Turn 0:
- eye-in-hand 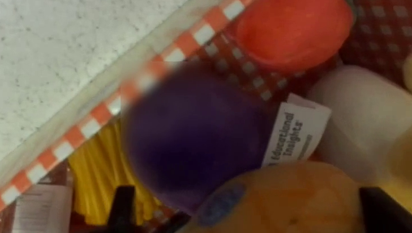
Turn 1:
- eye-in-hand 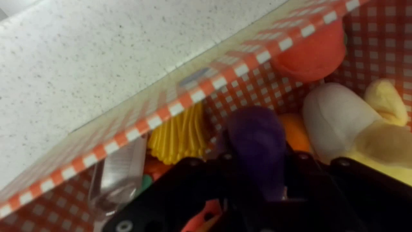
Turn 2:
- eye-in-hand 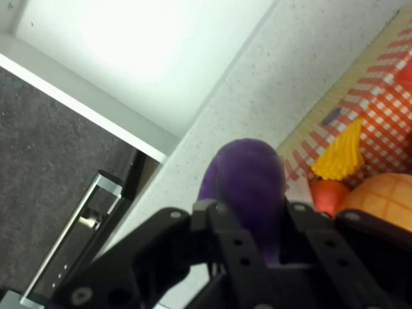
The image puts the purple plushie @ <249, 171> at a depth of 0.141 m.
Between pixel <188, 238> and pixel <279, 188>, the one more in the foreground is pixel <188, 238>.
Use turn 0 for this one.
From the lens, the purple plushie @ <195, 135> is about 0.185 m away.
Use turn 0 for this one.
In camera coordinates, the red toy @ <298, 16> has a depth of 0.199 m.
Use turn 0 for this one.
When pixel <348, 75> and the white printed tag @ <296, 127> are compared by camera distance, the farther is pixel <348, 75>.
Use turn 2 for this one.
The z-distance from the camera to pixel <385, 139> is 0.326 m.
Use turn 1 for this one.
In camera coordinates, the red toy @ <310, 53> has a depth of 0.178 m.
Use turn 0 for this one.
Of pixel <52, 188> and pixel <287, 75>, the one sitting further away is pixel <287, 75>.
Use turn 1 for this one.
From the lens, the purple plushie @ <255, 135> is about 0.133 m away.
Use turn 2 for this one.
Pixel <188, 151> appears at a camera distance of 0.330 m.
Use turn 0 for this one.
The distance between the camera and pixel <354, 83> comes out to 0.224 m.
